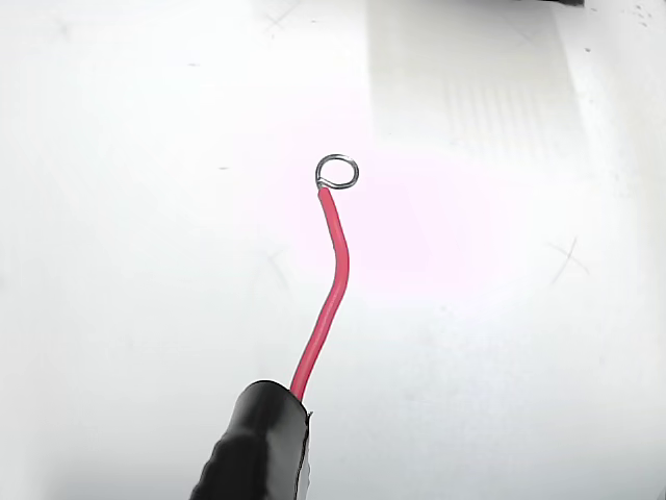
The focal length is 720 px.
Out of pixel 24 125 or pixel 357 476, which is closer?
pixel 357 476

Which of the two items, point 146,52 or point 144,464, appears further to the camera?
point 146,52

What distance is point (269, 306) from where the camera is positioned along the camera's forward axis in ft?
0.81

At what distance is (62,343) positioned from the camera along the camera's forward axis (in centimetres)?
23.9

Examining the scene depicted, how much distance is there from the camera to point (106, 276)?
25.1 cm

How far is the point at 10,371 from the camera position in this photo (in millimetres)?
233

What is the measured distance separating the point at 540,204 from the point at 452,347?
6.8 cm

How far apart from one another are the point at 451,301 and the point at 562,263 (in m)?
0.05

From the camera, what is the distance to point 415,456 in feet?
0.74

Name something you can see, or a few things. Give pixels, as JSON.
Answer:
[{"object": "red wire", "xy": [331, 293]}, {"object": "black sleeve", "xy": [255, 449]}, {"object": "ring terminal", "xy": [338, 172]}]

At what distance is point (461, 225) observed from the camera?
263 millimetres

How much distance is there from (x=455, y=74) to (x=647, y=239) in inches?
4.20

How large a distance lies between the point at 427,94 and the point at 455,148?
0.094 ft

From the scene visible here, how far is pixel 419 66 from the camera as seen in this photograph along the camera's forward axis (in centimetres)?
29.7

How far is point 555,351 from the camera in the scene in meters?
0.24

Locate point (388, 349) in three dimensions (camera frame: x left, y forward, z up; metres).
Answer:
(-0.012, 0.241, -0.033)

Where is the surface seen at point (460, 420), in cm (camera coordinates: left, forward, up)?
(-3.6, 23.0, -5.6)
